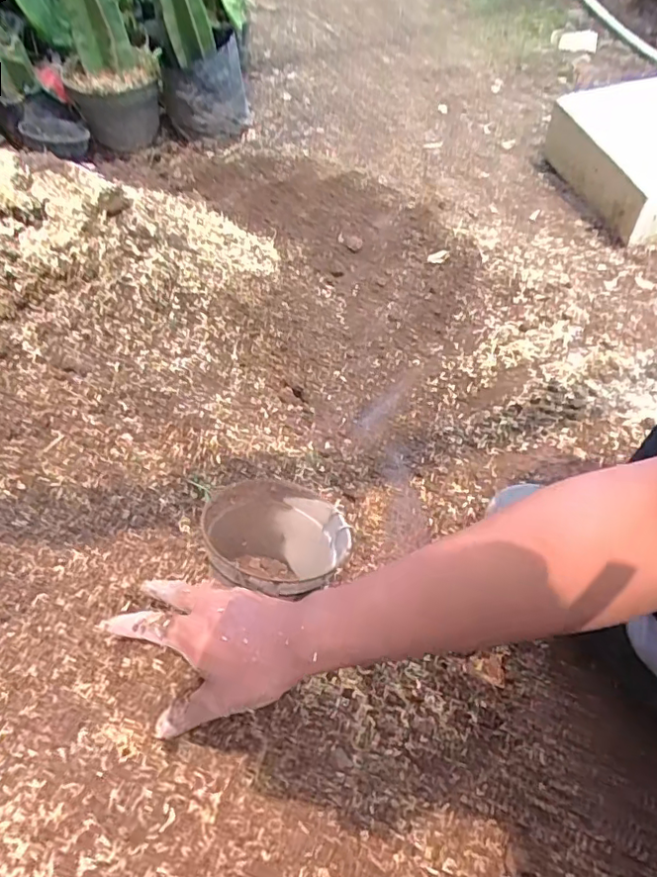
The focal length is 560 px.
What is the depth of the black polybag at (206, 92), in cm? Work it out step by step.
Opposite edges: (231, 33), (230, 138)
True size ≈ 21.6 cm
Size in pixels = √((231 - 230)² + (138 - 33)²) = 105 px
Depth = focal length × true size / size in pixels = 560 × 21.6 / 105 = 115.2 cm
